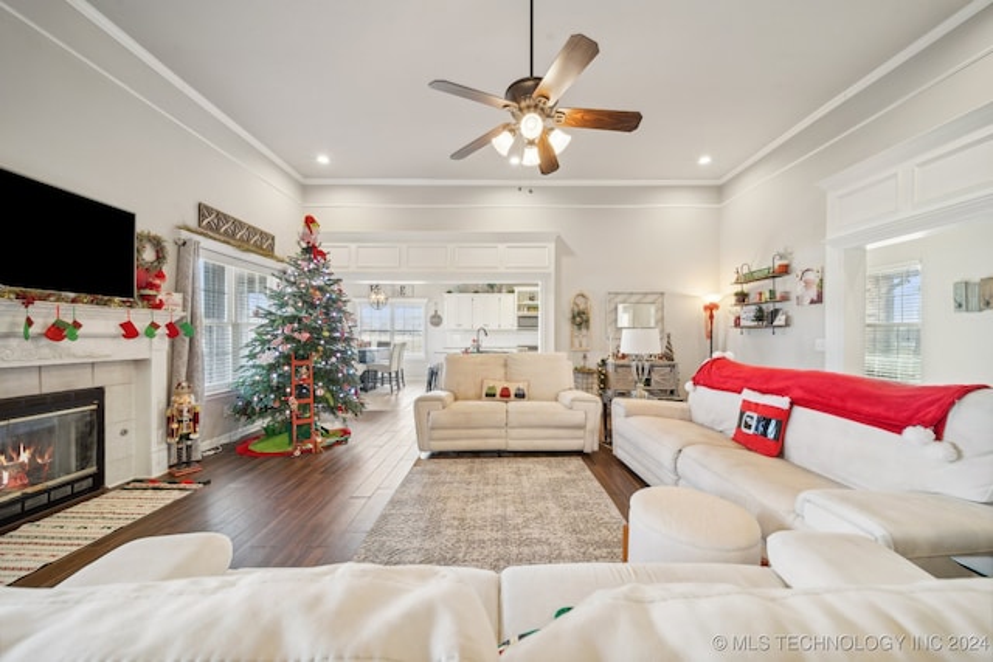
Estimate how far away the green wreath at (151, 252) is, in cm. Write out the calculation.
Edge pixels: (152, 232), (152, 270)
Real size ≈ 30.5 cm
Size in pixels = 270 - 232 = 38 px
Focal length ≈ 410 px
Depth = focal length * real size / size in pixels = 410 * 30.5 / 38 = 329.1 cm
